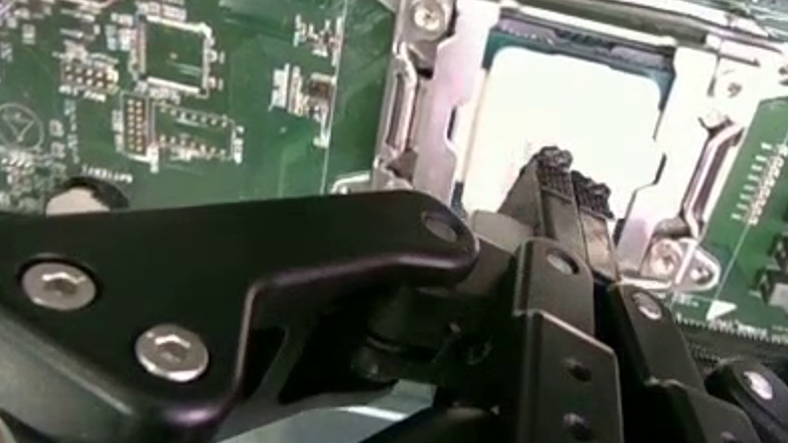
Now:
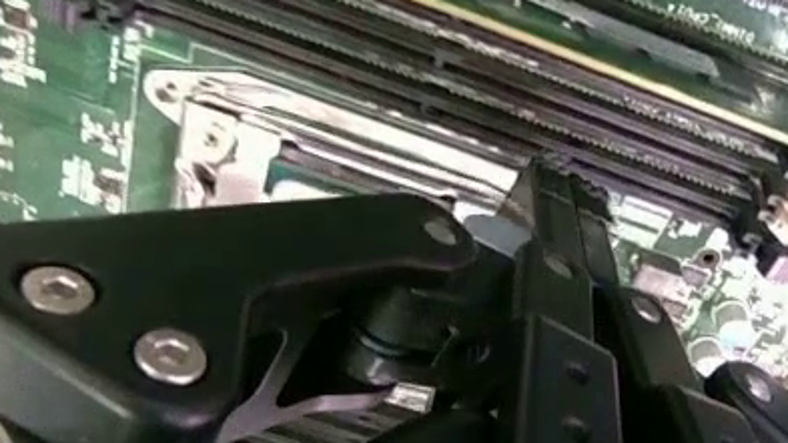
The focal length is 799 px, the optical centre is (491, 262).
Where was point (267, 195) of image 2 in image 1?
[485, 68]
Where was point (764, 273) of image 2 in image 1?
out of view
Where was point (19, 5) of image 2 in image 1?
out of view
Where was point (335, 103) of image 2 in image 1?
out of view
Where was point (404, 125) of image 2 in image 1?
out of view
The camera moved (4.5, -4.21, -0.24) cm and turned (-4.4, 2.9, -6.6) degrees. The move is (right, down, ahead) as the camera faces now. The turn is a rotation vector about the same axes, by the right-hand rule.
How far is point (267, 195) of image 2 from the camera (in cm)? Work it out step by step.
In image 1: (485, 68)
Lens distortion: small
With the camera's turn undone = (485, 68) rotated by (4.4, -2.9, 6.6) degrees = (470, 0)
Disparity in x = 470 - 267 = 203 px
Pixels from centre = 470 - 491 = -21 px
Depth = (focal length * move right - pixels from centre * move ahead) / disparity = (799 * 4.5 - (-21) * (-0.24)) / 203 = (3595.5 - 5.04) / 203 = 3590.46 / 203 = 17.7 cm
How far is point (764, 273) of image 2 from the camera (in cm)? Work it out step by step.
In image 1: out of view, so can't triangulate
Estimated depth: about 16.2 cm
